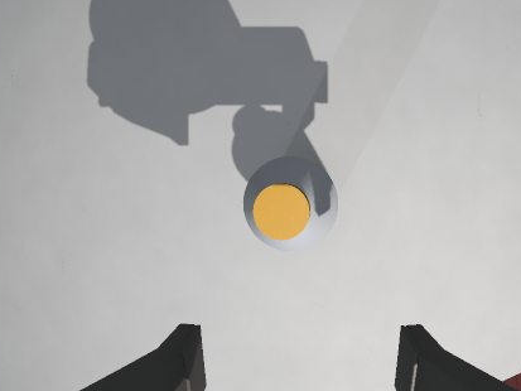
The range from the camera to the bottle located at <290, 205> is 8.2 inches.
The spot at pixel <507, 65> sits 13.2 inches from the camera.
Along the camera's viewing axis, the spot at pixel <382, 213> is 14.4 inches out.
